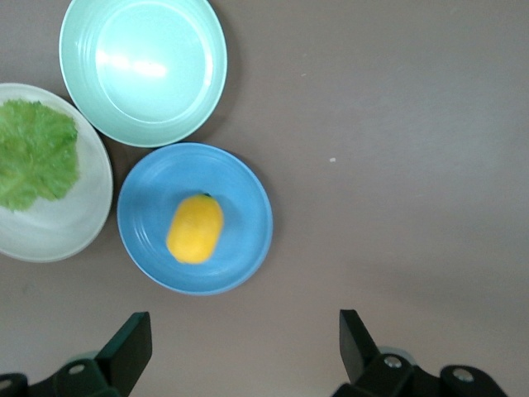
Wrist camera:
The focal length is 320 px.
Should the jaws be shifted right to match up with the lemon?
(1) No
(2) Yes
(1) No
What is the remaining forward travel for the fingers to reach the blue plate at pixel (178, 171)?
(1) 12 centimeters
(2) 25 centimeters
(2) 25 centimeters
In the wrist view, how should the gripper be shifted to sit in line with the blue plate at pixel (178, 171)?
(1) left: 10 centimeters and down: 7 centimeters
(2) right: 10 centimeters and down: 7 centimeters
(3) left: 10 centimeters and up: 7 centimeters
(4) right: 10 centimeters and up: 7 centimeters
(3) left: 10 centimeters and up: 7 centimeters
What's the left-right separation from the fingertips to the mint-green plate at pixel (144, 62)?
(1) left: 13 centimeters
(2) right: 13 centimeters
(1) left: 13 centimeters
